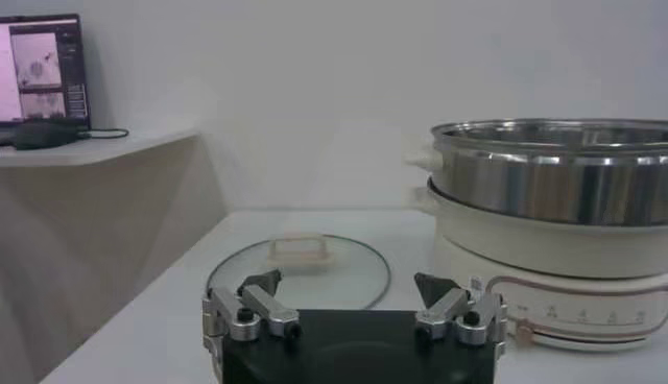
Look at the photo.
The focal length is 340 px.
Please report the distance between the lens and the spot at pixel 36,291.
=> 40 inches
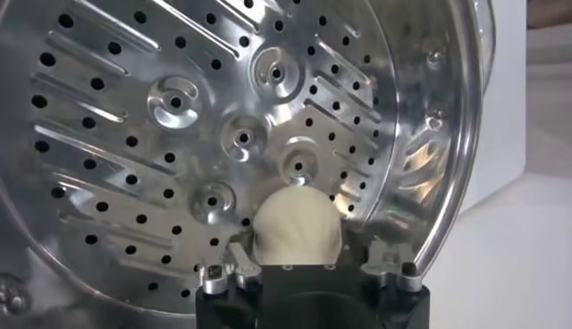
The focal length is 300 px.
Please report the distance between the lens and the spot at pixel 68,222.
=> 7 inches
